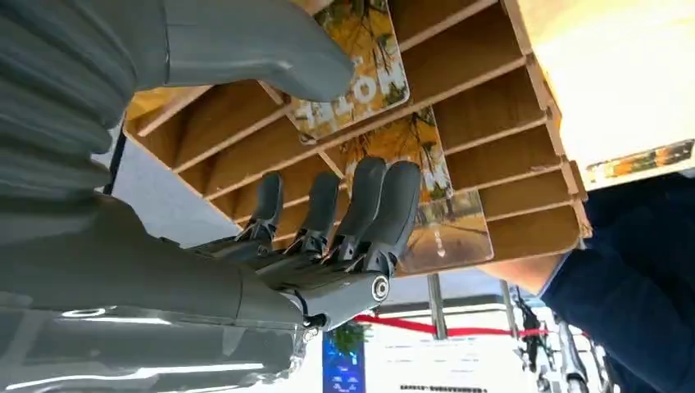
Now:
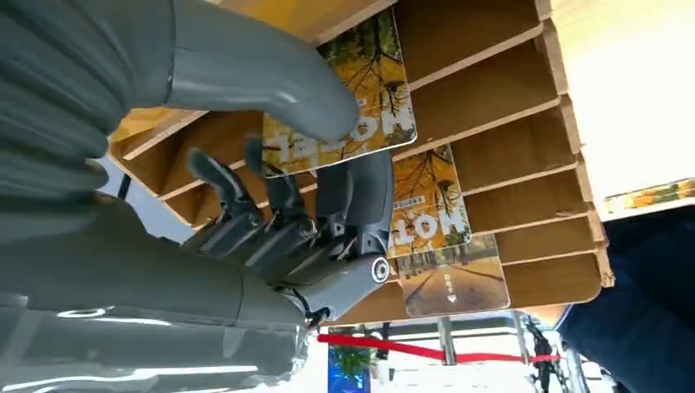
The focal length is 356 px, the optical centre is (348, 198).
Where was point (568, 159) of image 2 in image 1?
[538, 114]
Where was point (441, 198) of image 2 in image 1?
[425, 157]
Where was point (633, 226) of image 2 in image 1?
[614, 198]
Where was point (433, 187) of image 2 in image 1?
[418, 148]
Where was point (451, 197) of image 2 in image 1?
[434, 156]
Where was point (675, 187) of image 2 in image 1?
[653, 154]
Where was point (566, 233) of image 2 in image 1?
[543, 187]
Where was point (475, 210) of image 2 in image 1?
[458, 168]
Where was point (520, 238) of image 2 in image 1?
[501, 195]
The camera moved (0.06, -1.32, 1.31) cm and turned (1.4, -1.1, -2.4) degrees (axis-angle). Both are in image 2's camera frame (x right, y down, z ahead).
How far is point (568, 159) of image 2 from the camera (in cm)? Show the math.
In image 1: (538, 114)
Lens distortion: small
Corrected for the turn = (538, 114) rotated by (-1.4, 1.1, 2.4) degrees = (549, 130)
Parallax in y = 130 − 159 = -29 px
Pixels from centre = 130 − 198 = -68 px
Depth = (focal length × move down − pixels from centre × move ahead) / parallax = (356 × (-1.32) − (-68) × 1.31) / (-29) = (-469.92 − (-89.08)) / (-29) = -380.84 / (-29) = 13.1 cm
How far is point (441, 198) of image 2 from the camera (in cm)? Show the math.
In image 1: (425, 157)
Lens distortion: small
Corrected for the turn = (425, 157) rotated by (-1.4, 1.1, 2.4) degrees = (433, 169)
Parallax in y = 169 − 198 = -29 px
Pixels from centre = 169 − 198 = -29 px
Depth = (focal length × move down − pixels from centre × move ahead) / parallax = (356 × (-1.32) − (-29) × 1.31) / (-29) = (-469.92 − (-37.99)) / (-29) = -431.93 / (-29) = 14.9 cm
